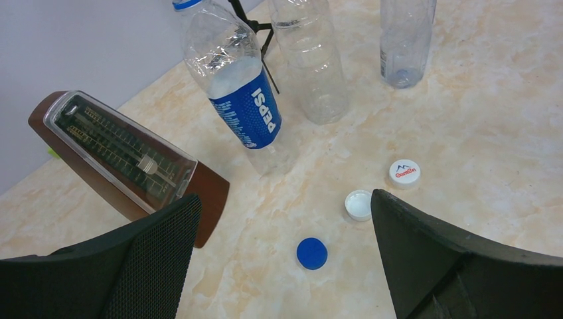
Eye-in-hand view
The white cap located at 403,169 lies ahead of the gripper tips, along the gripper axis, by 4 in.
Right now, the blue cap located at 311,249 is 6 in from the gripper tips.
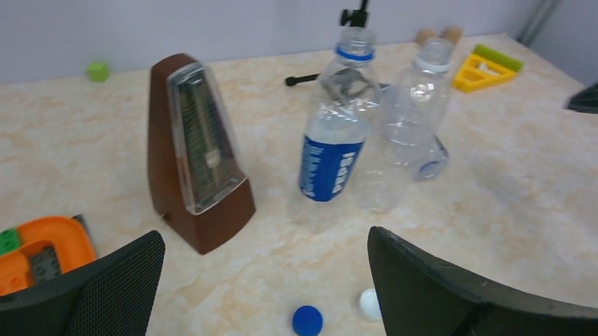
The white cap located at 369,307 lies ahead of the gripper tips, along the gripper axis, by 2 in.
Right now, the dark blue cap located at 306,322 is 9 in from the gripper tips.
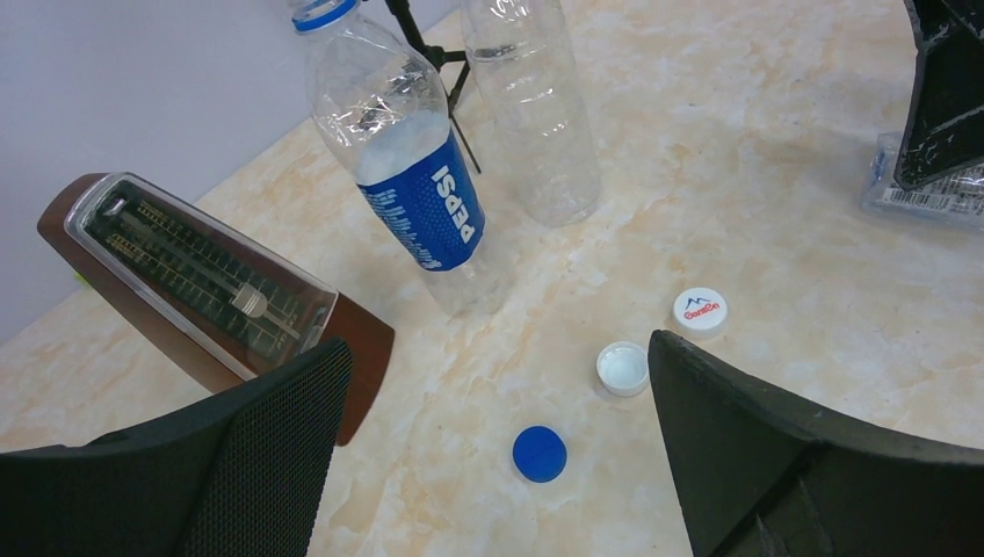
The white cap located at 699,306 lies ahead of the gripper tips, along the gripper axis, by 4 in.
Right now, the blue cap located at 537,447 is 6 in from the gripper tips.
